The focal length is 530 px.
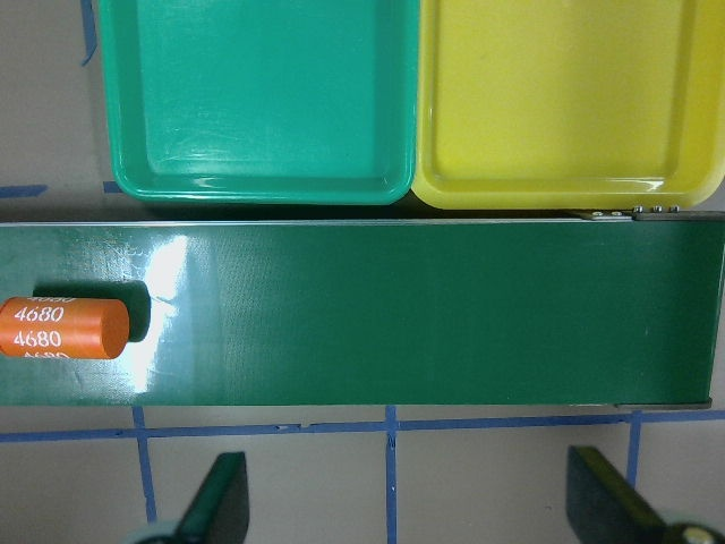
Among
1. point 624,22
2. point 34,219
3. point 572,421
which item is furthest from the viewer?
point 572,421

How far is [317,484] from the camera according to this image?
52.6cm

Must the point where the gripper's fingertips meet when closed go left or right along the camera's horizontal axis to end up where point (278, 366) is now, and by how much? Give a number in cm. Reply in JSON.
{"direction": "left", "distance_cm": 8.2}

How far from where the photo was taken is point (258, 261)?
1.347 feet

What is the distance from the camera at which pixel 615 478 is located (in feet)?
0.41

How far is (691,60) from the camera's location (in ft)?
1.44

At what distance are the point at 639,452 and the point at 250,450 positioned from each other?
0.38m

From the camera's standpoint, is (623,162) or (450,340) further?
(623,162)

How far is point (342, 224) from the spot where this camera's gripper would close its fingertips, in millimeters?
262

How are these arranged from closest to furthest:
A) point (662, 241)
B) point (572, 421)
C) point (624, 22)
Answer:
point (662, 241) → point (624, 22) → point (572, 421)

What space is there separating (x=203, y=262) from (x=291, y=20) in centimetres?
21.1

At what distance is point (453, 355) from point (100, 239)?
292 mm

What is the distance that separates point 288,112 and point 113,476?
0.40 meters

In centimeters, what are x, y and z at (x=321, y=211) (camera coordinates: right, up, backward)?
(-3.8, 5.3, -45.9)

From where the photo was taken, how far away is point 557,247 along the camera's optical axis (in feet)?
1.33

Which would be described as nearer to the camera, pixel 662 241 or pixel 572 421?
pixel 662 241

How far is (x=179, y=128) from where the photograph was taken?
451 millimetres

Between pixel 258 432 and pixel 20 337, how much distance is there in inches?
8.84

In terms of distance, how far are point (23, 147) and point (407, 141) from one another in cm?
33.4

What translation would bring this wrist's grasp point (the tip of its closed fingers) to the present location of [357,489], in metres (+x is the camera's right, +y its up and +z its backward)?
(-0.019, -0.159, -0.366)

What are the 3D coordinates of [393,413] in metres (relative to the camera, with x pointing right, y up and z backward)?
(0.028, -0.136, -0.508)

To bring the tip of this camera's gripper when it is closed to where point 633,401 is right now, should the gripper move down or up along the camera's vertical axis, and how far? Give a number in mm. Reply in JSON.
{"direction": "down", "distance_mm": 48}

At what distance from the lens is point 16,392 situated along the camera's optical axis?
43.5 cm

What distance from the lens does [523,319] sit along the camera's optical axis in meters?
0.42

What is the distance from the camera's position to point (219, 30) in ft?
1.43

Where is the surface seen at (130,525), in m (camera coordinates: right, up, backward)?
(-0.240, -0.259, -0.537)

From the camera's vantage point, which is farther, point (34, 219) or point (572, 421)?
point (572, 421)
